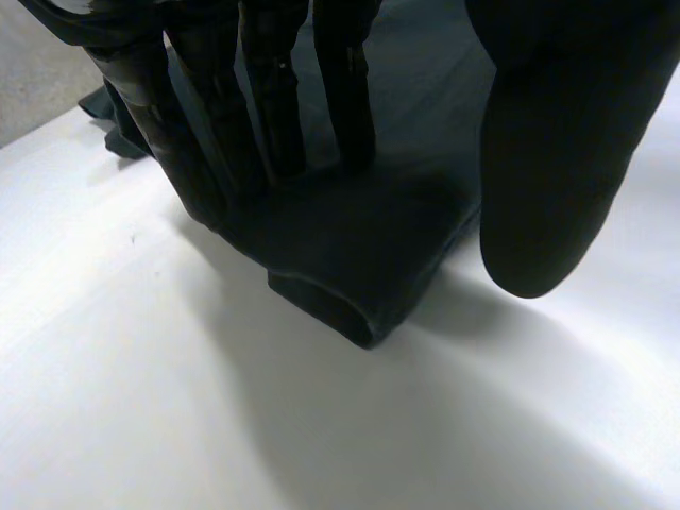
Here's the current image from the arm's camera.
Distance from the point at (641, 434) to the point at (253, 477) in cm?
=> 16.0
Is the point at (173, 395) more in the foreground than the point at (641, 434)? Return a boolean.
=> false
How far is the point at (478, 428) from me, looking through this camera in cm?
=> 17.5
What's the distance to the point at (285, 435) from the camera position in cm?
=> 19.2
